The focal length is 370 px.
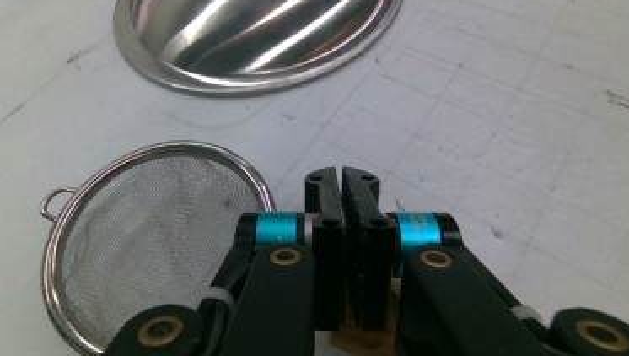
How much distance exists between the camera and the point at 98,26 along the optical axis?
0.185 m

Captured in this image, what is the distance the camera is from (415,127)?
13.8 cm

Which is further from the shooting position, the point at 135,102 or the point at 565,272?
the point at 135,102

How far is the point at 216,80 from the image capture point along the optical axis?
0.153 metres

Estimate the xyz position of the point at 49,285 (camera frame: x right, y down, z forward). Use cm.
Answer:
(-8.5, 3.5, 11.4)

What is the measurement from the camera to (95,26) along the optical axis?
18.5 centimetres

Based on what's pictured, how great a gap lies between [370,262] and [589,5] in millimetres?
168

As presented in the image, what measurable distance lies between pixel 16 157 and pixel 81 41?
0.069 m

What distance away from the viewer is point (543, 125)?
135 millimetres

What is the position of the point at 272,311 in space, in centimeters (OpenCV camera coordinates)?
(-0.6, 2.0, 5.4)

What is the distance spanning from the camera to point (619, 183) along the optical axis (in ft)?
0.399

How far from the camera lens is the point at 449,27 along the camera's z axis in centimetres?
16.4

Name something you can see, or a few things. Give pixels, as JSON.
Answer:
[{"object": "small mesh strainer", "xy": [149, 240]}, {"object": "handle", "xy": [360, 338]}]

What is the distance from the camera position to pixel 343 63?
15.6 cm

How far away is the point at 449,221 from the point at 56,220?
0.124 m

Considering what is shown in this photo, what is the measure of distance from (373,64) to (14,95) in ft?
0.540

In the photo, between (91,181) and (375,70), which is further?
(375,70)
